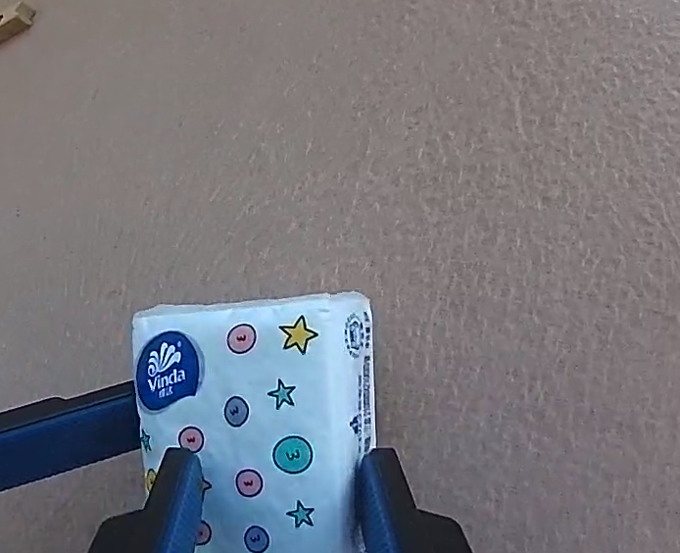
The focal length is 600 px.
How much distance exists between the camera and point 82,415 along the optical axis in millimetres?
128

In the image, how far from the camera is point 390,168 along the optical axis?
16.7cm

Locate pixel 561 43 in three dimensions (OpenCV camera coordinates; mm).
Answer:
(66, -68, 159)

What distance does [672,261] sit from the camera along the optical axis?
0.132 meters

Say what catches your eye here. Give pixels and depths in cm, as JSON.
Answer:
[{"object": "tissue pack", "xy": [264, 443], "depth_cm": 11.2}, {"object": "pink mat", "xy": [470, 71], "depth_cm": 16.7}]

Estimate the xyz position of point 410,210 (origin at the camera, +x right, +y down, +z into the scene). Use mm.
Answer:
(19, -18, 161)

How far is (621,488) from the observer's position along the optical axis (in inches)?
4.81

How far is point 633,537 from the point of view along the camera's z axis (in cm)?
11.8

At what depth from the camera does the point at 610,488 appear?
0.404 ft

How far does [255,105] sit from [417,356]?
9.9 cm

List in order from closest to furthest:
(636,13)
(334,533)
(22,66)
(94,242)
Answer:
(334,533)
(636,13)
(94,242)
(22,66)

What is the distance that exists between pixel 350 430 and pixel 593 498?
62 mm

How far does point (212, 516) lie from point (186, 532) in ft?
0.079

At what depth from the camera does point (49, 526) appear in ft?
0.571

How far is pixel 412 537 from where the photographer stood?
0.090 metres

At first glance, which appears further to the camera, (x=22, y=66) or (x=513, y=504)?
(x=22, y=66)

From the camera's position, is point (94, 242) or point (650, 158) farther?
point (94, 242)

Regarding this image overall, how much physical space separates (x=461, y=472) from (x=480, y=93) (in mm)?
102
